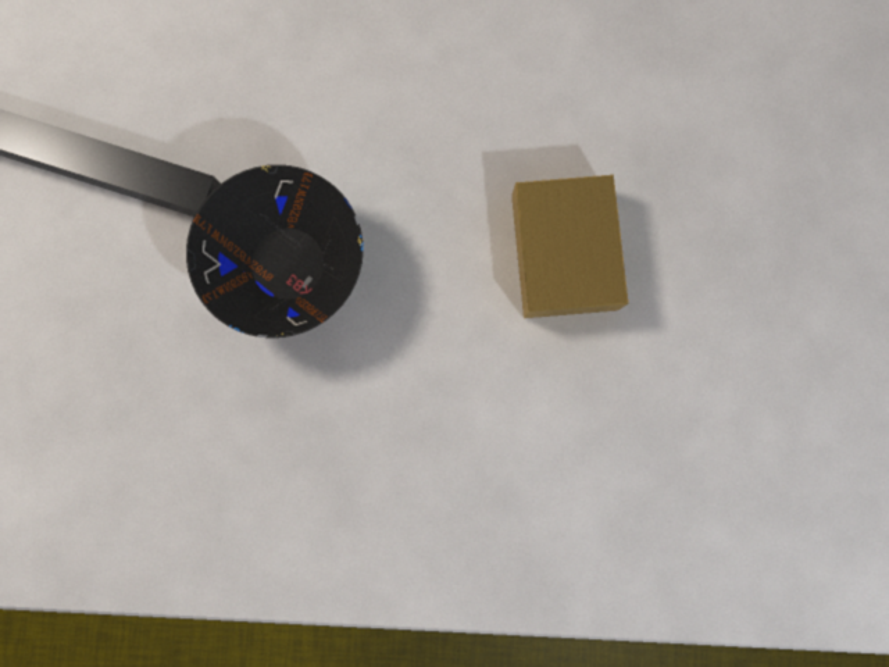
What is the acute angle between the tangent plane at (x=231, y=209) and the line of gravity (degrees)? 36
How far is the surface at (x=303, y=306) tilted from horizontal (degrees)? 53
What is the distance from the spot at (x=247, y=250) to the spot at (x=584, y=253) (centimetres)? 19.1
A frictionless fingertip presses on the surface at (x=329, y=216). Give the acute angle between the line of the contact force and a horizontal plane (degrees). 37
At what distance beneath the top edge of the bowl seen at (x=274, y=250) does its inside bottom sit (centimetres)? 3.4
